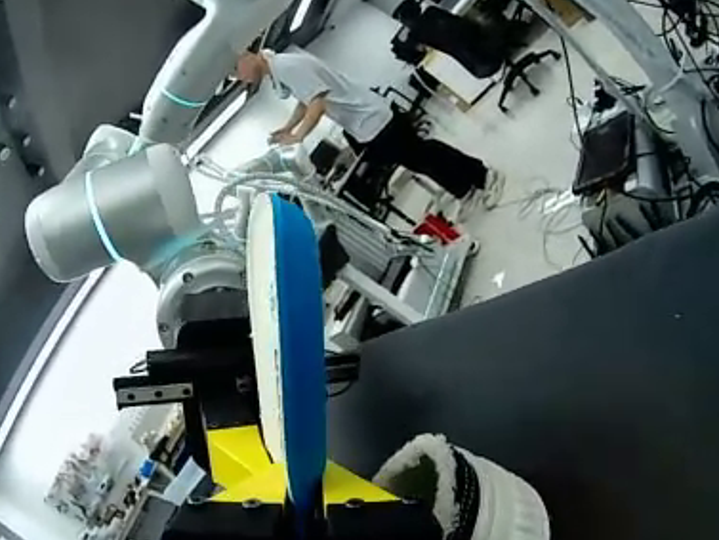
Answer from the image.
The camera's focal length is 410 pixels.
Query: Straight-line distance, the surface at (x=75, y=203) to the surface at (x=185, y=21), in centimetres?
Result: 431.2 centimetres or so.
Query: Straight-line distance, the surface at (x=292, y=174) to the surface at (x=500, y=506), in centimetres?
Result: 179.9 centimetres or so.
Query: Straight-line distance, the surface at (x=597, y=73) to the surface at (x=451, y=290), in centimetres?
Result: 123.5 centimetres or so.
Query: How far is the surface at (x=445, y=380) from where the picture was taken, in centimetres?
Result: It's roughly 24.0 centimetres from the lens.
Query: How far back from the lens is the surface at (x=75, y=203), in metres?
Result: Somewhere near 0.281 metres.
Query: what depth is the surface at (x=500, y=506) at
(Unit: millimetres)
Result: Roughly 112 millimetres.
